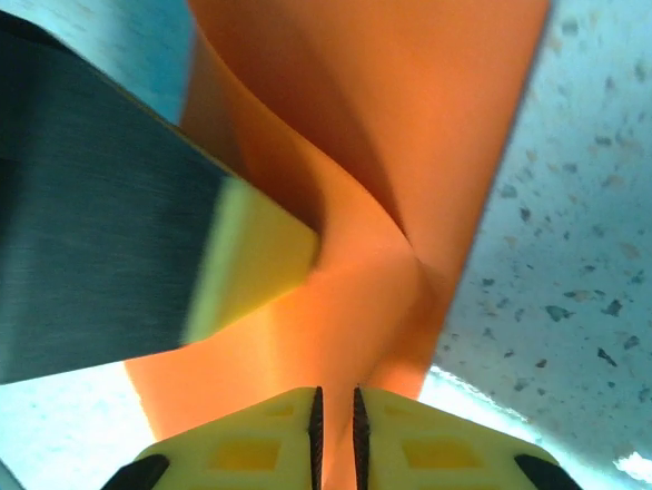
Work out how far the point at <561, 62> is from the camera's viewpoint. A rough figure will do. 3 in
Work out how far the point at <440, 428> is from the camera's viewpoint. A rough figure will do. 3 in
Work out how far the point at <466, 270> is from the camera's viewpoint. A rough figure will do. 4 in
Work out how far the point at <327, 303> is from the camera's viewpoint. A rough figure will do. 5 in
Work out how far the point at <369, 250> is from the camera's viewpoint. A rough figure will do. 4 in
